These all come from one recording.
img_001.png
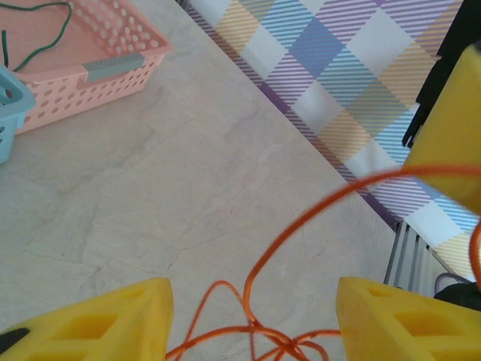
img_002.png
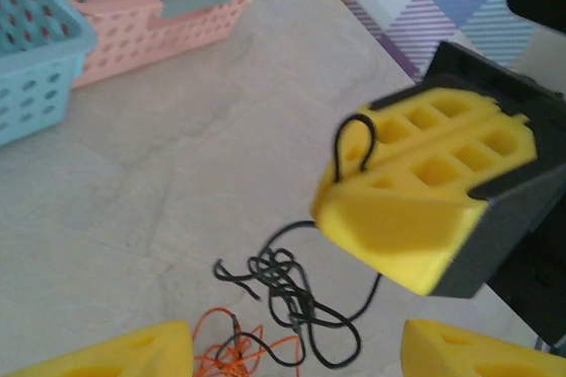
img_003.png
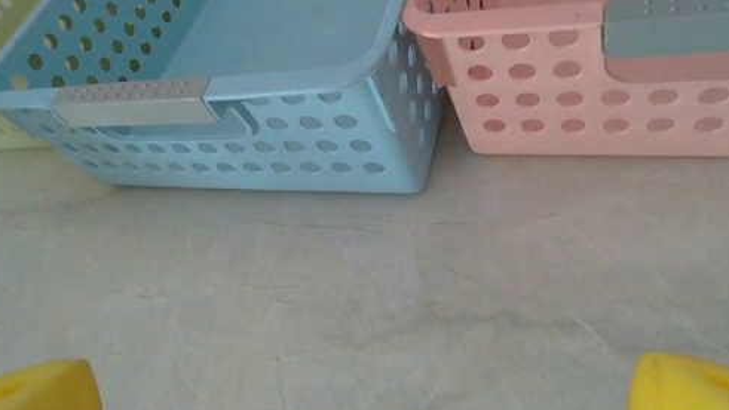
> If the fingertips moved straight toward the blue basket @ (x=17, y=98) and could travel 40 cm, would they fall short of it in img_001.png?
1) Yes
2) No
2
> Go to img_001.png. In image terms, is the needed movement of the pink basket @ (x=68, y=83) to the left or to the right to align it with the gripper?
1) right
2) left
1
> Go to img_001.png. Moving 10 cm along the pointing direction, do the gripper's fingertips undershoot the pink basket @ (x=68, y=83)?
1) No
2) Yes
2
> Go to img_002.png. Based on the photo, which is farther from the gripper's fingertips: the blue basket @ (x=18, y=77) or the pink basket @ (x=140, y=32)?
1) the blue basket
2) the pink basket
2
